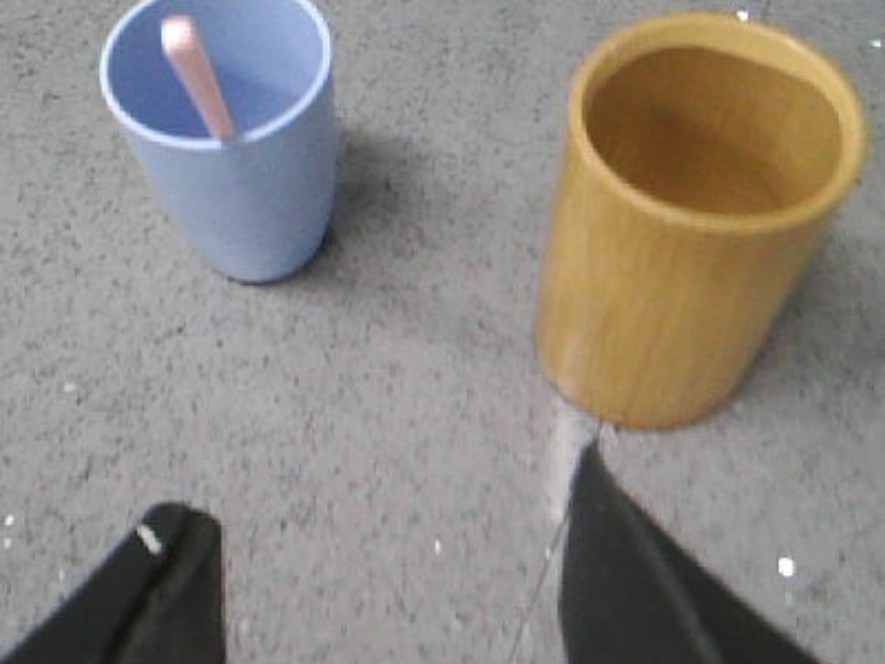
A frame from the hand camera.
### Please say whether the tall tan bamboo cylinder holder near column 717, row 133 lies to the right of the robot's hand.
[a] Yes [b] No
a

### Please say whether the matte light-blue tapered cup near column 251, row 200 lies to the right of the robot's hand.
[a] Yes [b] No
b

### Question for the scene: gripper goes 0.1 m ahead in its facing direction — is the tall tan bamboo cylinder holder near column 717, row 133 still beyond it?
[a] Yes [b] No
a

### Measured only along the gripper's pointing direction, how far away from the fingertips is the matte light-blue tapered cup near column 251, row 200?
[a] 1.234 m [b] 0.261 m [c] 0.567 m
b

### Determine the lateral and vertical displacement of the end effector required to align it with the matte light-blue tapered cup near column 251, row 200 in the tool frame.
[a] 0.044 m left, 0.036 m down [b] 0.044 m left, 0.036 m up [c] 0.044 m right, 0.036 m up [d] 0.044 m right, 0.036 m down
a

